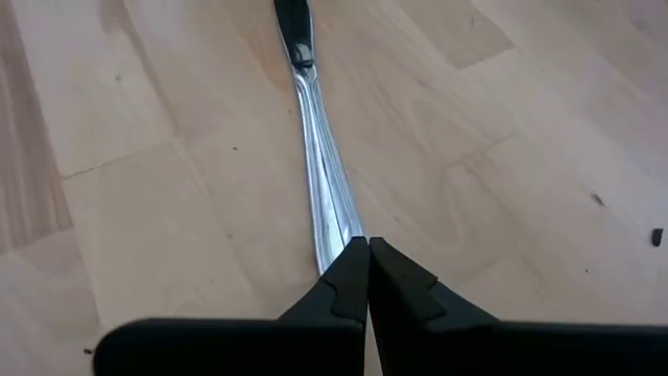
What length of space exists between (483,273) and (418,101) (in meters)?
0.088

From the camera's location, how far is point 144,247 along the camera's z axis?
12.3cm

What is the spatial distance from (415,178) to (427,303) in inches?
3.65

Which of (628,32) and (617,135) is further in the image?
(628,32)

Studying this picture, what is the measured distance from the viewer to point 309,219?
132mm

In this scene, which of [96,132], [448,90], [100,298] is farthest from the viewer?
[448,90]

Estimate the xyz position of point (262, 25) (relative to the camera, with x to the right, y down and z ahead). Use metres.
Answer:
(-0.040, -0.090, 0.183)

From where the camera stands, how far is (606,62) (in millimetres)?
202

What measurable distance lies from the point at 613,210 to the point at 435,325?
0.149 meters

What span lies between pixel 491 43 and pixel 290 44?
0.389 ft

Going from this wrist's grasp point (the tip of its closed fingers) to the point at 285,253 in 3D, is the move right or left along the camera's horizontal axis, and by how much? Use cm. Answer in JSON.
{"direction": "left", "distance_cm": 2.9}

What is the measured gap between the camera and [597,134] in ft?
0.571

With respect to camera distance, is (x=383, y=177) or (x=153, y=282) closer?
(x=153, y=282)

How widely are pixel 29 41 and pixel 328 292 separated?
0.196 metres

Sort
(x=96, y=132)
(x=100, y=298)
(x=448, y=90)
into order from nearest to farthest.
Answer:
1. (x=100, y=298)
2. (x=96, y=132)
3. (x=448, y=90)

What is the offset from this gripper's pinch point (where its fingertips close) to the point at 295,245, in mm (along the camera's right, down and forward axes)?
(-26, 3, 18)

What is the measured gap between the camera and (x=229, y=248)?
12.6 centimetres

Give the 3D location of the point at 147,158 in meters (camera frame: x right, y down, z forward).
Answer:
(-0.079, -0.013, 0.139)

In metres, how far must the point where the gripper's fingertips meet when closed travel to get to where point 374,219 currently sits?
0.030

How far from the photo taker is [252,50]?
174 mm

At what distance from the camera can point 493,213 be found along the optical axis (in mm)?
146

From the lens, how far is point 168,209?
0.428 ft

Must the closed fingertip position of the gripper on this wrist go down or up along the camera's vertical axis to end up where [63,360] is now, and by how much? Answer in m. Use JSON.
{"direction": "down", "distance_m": 0.035}

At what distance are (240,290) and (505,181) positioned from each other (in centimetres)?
12.4

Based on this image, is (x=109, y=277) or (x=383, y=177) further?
(x=383, y=177)

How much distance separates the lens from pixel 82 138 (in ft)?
0.460

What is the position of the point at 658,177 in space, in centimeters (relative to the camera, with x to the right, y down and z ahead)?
(16.0, -0.6, 16.5)
